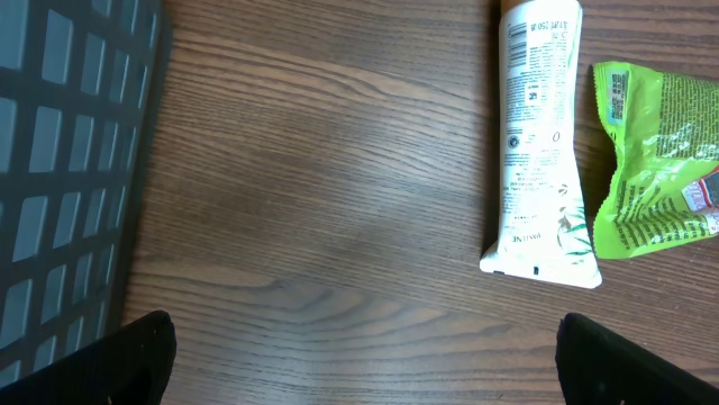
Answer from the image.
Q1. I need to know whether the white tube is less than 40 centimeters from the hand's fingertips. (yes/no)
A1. yes

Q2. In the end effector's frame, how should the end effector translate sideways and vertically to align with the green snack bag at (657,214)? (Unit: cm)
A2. 21.1 centimeters to the right and 4.7 centimeters down

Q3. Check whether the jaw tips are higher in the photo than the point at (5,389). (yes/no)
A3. yes

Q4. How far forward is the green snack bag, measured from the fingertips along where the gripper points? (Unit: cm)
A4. approximately 15.7 centimeters

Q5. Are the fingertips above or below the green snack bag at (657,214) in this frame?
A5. below

